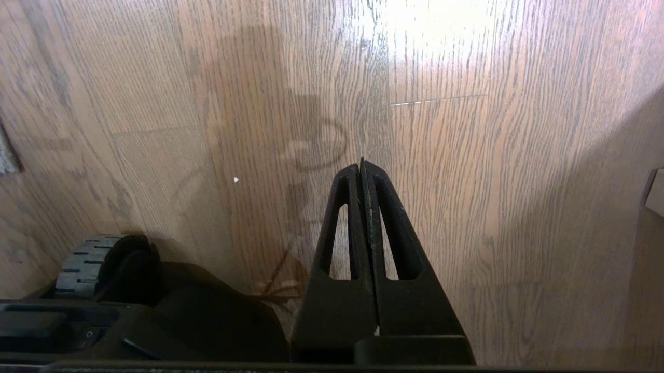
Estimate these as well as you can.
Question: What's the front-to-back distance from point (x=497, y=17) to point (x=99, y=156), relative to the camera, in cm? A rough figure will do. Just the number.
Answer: 8

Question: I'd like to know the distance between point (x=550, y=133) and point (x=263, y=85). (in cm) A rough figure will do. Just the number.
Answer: 39

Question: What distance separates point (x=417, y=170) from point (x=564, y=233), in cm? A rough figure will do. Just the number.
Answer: 27

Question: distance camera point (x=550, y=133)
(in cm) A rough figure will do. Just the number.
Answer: 44

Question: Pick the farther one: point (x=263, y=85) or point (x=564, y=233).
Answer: point (x=564, y=233)

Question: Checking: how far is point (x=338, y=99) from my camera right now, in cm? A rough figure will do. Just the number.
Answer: 43

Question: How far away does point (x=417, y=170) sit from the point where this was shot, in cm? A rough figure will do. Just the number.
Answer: 46

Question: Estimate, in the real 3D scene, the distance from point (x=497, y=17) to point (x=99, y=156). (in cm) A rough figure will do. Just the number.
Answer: 55

